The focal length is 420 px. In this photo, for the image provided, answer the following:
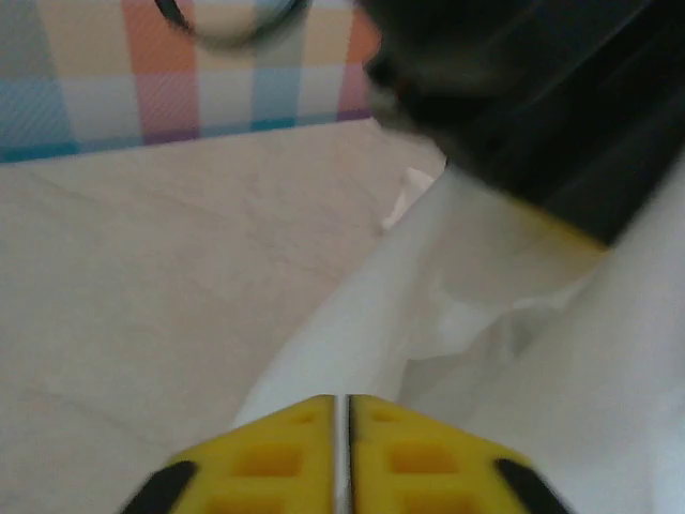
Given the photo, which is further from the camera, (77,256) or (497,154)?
(77,256)

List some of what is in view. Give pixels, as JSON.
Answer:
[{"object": "t-shirt", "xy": [515, 352]}]

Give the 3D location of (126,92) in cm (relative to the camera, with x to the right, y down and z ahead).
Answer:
(-28.6, -22.6, 56.7)

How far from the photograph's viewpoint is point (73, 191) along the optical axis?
47.6 centimetres

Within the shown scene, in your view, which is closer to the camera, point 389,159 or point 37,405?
point 37,405

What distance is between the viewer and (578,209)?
88 mm

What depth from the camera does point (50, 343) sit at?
0.332 m

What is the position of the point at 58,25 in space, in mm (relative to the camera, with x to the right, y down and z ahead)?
(-322, -269, 481)

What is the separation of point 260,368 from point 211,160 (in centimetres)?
33.4

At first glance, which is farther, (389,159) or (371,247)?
(389,159)

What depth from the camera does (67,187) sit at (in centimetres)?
47.7

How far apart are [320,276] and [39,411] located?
0.256m

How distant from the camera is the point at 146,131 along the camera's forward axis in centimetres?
61.5

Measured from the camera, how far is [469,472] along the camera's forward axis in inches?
2.38

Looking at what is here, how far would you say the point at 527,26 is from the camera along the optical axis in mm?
71

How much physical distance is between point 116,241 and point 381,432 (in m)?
0.427

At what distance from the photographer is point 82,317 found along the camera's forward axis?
0.354 meters

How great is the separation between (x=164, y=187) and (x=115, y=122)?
165 millimetres
